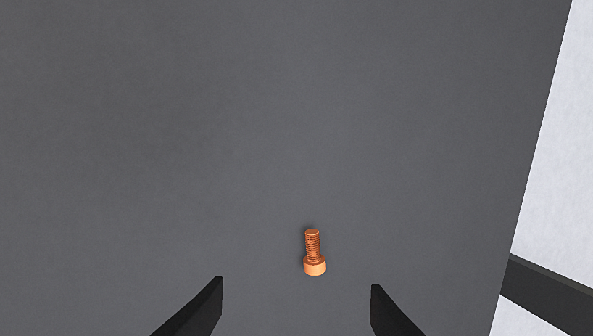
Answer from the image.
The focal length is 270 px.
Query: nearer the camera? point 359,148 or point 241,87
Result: Point 241,87 is nearer.
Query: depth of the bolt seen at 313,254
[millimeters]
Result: I'd estimate 370 millimeters.
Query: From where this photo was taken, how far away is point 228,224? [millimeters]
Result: It's roughly 349 millimeters from the lens.
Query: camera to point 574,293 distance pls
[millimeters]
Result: Its depth is about 1065 millimeters.
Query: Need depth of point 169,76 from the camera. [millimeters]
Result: The camera is 300 millimeters from point 169,76.
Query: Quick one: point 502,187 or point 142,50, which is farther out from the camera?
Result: point 502,187
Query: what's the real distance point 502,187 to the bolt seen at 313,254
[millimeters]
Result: ~390 millimeters
